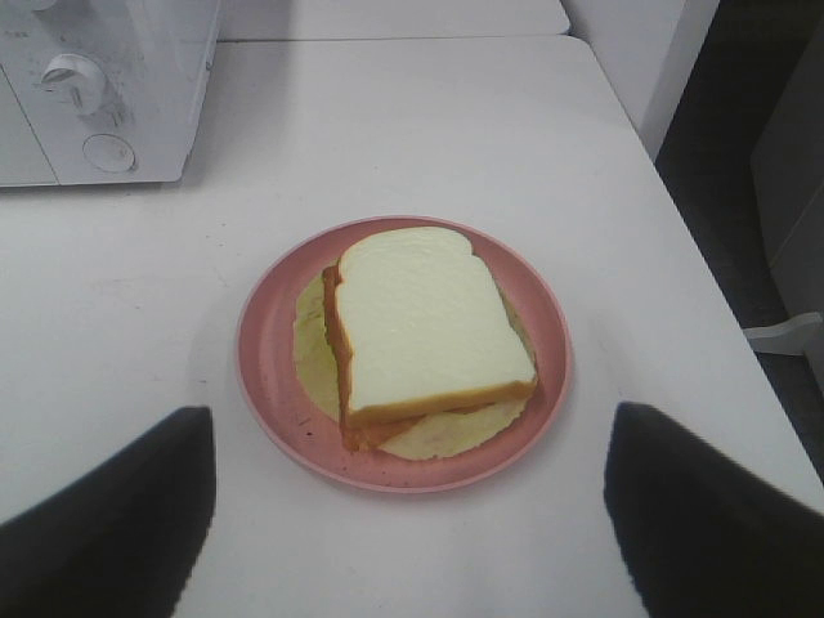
Operator: Within 2 inches, is the end effector aimed at the sandwich seen at (425,328)?
[A] No [B] Yes
Robot: [A]
Operator: Within 2 inches, is the end effector aimed at the pink plate seen at (264,374)?
[A] Yes [B] No
Robot: [B]
Operator: The sandwich seen at (425,328): how far in front of the fingers, along the direction the hand points?
[A] 18.5 inches [B] 9.4 inches
Robot: [B]
Operator: how much further does the gripper need to advance to be level with the pink plate seen at (264,374)
[A] 9.9 inches [B] 16.0 inches [C] 6.1 inches [D] 3.8 inches
Robot: [A]
